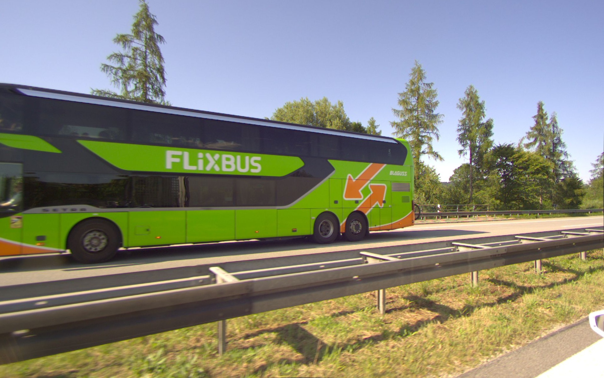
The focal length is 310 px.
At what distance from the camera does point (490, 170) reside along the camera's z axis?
3138 cm

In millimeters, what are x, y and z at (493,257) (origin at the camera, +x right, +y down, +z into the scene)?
(2764, 933, 4533)

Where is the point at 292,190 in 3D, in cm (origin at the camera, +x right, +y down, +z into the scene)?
(-40, -2, 1014)

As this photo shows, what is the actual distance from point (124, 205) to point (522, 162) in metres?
37.2

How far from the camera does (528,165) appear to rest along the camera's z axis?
32.5 meters

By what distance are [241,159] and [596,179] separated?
67021 millimetres

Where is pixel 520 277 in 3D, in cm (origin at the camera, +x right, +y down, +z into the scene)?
(374, 143, 536)

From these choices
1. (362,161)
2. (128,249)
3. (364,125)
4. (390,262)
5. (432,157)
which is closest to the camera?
(390,262)

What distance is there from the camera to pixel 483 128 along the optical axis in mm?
32107

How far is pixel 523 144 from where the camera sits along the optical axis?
37.7 m

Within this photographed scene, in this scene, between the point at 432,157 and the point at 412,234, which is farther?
the point at 432,157

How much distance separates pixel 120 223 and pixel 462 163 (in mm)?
35640

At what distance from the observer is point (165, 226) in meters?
8.18

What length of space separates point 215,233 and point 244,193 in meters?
1.40

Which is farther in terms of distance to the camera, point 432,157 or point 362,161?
point 432,157

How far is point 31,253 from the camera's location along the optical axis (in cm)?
843

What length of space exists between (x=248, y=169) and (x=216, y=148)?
3.60 feet

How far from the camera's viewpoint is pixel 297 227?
33.4 feet

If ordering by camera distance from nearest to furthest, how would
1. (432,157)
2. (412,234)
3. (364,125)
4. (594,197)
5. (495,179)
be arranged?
(412,234)
(432,157)
(495,179)
(364,125)
(594,197)

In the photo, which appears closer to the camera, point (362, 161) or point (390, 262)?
point (390, 262)

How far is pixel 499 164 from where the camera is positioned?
33.9m

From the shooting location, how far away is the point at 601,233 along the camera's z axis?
6527 millimetres

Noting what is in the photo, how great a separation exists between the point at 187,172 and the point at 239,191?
1.58 m
